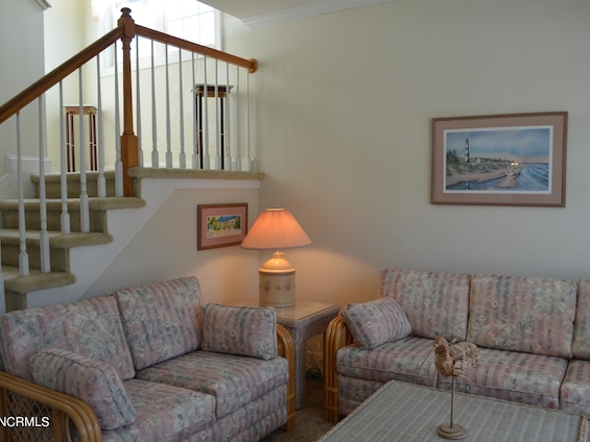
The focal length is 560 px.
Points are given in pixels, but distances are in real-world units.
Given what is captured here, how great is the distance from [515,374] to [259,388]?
1.29 m

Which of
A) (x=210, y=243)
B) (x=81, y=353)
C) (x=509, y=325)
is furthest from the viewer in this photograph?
(x=210, y=243)

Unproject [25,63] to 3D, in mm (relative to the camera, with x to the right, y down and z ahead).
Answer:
(-2025, -1189, 4198)

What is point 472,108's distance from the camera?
357 cm

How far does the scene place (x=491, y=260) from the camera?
358 cm

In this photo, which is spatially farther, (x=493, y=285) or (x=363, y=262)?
(x=363, y=262)

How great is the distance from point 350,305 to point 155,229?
1305mm

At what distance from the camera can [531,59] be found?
11.1 feet

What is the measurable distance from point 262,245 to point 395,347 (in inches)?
42.4

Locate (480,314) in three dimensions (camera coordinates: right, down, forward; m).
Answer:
(1.09, 0.55, 3.29)

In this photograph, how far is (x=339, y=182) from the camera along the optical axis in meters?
4.08

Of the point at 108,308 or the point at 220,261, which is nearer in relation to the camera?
the point at 108,308

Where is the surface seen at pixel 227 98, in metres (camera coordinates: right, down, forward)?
(-0.51, -0.91, 4.18)

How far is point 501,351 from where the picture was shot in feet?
10.3

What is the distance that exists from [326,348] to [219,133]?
1.82m

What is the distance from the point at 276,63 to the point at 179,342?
227 cm

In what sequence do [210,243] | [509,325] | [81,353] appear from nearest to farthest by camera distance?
[81,353] → [509,325] → [210,243]

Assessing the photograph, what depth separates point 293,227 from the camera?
12.5 feet

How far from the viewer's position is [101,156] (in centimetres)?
323

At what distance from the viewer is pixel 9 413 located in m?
2.43

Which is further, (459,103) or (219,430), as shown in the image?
(459,103)

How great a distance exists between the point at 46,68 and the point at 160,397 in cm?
383

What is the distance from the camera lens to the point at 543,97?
337cm
